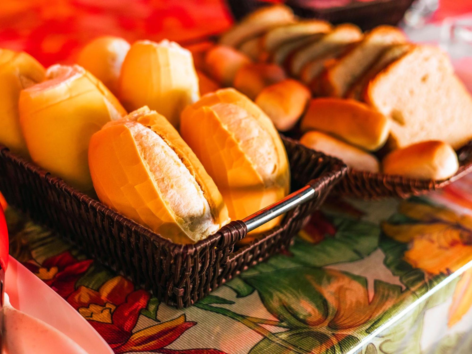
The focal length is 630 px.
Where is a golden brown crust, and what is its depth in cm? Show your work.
Pixel: (347, 121)
Edges: (307, 110), (388, 132)
Apparent size = √((388 − 307)² + (132 − 110)²) = 84 px
Physical size ≈ 8.0 cm
Distance = focal length × physical size ÷ apparent size = 630 × 8.0 ÷ 84 = 60.0 cm
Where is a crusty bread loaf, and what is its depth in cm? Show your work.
Pixel: (155, 178)
Edges: (101, 128), (214, 231)
Apparent size = √((214 − 101)² + (231 − 128)²) = 153 px
Physical size ≈ 10.9 cm
Distance = focal length × physical size ÷ apparent size = 630 × 10.9 ÷ 153 = 44.9 cm
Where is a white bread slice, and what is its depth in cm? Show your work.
Pixel: (358, 60)
Edges: (322, 92), (395, 27)
Apparent size = √((395 − 322)² + (92 − 27)²) = 98 px
Physical size ≈ 11.2 cm
Distance = focal length × physical size ÷ apparent size = 630 × 11.2 ÷ 98 = 72.0 cm
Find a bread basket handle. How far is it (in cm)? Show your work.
Pixel: (282, 205)
Edges: (246, 226), (322, 182)
Apparent size = √((322 − 246)² + (226 − 182)²) = 88 px
Physical size ≈ 6.3 cm
Distance = focal length × physical size ÷ apparent size = 630 × 6.3 ÷ 88 = 45.1 cm
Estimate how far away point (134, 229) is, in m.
0.420
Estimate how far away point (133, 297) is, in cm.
47.4
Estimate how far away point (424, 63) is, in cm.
68.0
